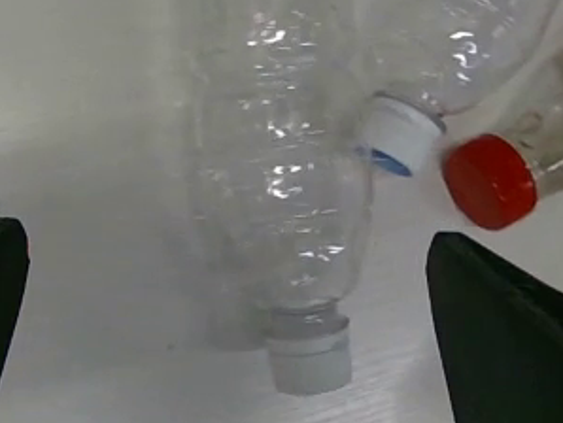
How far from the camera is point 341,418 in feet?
1.06

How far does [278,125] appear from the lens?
30.7cm

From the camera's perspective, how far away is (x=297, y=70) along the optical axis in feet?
1.02

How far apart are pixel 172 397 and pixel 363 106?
0.463 feet

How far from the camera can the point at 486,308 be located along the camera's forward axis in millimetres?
114

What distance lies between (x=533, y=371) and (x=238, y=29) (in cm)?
23.2

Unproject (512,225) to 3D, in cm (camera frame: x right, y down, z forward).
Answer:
(10.9, 0.6, 35.6)

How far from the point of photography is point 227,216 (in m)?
0.30

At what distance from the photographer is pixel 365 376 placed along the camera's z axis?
1.078 ft

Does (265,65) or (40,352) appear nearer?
(40,352)

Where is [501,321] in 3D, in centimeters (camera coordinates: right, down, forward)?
(3.1, 1.5, 10.7)

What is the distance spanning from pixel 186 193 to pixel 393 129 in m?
0.09

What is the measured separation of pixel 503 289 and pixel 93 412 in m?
0.21

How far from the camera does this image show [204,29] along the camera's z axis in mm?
296

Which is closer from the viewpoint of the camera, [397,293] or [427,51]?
[427,51]

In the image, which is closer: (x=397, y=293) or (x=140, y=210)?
(x=140, y=210)

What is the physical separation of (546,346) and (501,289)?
18 mm

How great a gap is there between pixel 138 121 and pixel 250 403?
4.84 inches

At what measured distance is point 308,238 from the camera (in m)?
0.30

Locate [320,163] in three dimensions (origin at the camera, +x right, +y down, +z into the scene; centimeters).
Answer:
(1.6, -2.0, 30.6)

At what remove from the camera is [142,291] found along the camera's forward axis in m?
0.29
